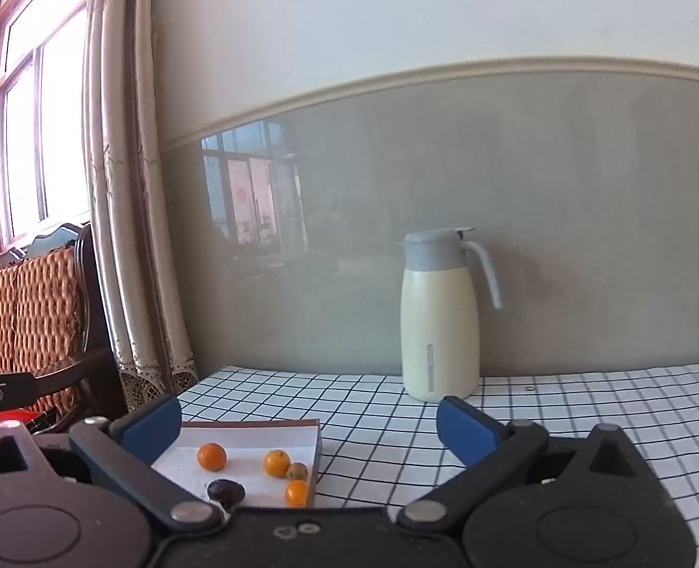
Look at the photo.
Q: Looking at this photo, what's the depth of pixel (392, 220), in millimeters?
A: It's 708 mm away.
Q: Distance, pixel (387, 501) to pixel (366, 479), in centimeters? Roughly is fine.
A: 5 cm
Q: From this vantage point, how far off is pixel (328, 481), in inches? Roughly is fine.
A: Close to 17 in.
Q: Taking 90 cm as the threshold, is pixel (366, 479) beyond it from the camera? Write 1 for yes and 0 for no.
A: 0
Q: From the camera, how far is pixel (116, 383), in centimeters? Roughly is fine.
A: Its depth is about 85 cm.
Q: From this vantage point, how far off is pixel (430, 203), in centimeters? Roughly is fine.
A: 68 cm, roughly.
